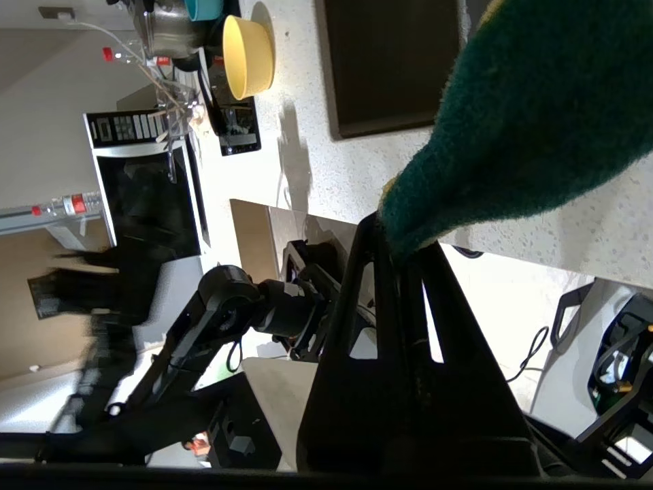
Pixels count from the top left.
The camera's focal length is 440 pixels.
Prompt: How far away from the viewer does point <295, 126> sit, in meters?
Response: 0.635 meters

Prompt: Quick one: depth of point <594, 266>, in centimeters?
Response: 25.3 centimeters

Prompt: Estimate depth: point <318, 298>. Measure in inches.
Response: 27.4 inches

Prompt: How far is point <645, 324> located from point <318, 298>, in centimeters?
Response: 67.4 centimeters

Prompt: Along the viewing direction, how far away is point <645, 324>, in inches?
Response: 33.2 inches

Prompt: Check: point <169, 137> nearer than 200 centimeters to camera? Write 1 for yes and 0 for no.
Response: 1

